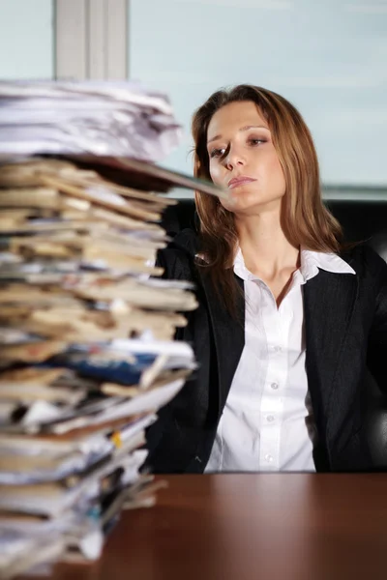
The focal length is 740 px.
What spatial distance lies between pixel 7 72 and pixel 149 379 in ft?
6.04

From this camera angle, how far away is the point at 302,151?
6.09 ft

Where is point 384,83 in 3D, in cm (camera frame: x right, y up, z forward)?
(61, 66, 236)

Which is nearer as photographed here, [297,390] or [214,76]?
[297,390]

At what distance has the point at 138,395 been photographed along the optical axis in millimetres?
628

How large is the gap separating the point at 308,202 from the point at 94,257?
4.45 feet

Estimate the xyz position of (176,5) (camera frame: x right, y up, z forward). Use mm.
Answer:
(-52, 877, 2289)

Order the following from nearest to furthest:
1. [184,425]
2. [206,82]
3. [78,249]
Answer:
[78,249] → [184,425] → [206,82]

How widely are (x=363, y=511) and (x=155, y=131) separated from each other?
445 mm

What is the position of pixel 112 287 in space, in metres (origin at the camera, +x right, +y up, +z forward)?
(-0.07, 0.00, 0.61)

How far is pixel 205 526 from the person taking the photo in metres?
0.71

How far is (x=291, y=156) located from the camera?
183 centimetres

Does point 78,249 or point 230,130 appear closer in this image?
point 78,249

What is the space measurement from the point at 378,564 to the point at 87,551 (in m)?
0.24

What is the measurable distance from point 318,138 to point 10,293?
6.04 ft

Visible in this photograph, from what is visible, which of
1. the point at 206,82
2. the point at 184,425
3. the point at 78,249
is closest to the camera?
the point at 78,249

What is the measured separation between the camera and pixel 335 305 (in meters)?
1.69

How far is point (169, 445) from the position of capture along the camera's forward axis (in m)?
1.63

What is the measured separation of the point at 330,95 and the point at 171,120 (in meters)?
1.71

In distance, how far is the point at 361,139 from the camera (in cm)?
231

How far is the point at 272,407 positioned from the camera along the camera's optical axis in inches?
64.3

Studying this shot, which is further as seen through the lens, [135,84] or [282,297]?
[282,297]

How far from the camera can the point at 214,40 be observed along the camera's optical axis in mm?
2279
